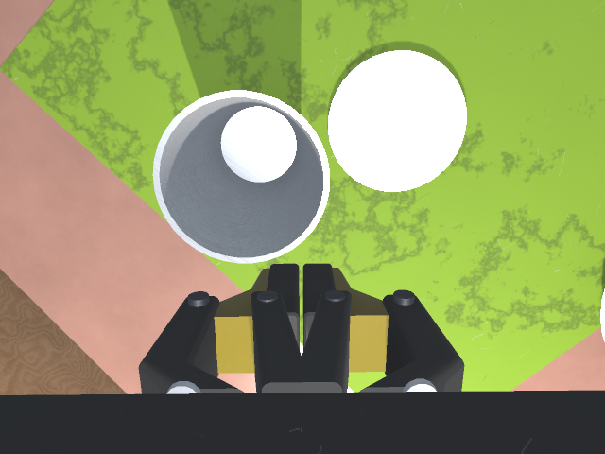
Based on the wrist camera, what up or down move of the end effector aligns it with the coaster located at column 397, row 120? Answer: Up: 3 cm.
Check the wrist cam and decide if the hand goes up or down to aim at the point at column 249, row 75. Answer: Up.
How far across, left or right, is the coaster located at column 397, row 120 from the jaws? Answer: Right: 7 cm.
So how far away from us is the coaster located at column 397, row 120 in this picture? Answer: 32 cm.
